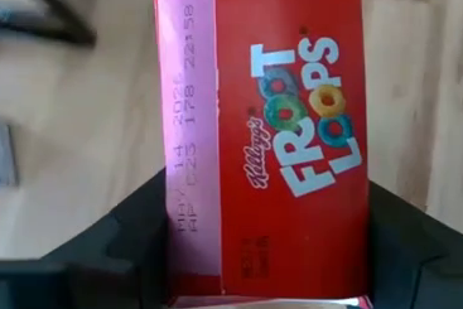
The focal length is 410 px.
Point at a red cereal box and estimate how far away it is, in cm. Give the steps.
Pixel: (261, 38)
Endpoints: (164, 134), (365, 124)
Size in the image = √((365 − 164)² + (134 − 124)²) = 201 px
True size ≈ 3.6 cm
Depth = focal length × true size / size in the image = 410 × 3.6 / 201 = 7.3 cm
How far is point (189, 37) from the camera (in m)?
0.075
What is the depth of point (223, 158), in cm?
7.4
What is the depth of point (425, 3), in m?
0.238
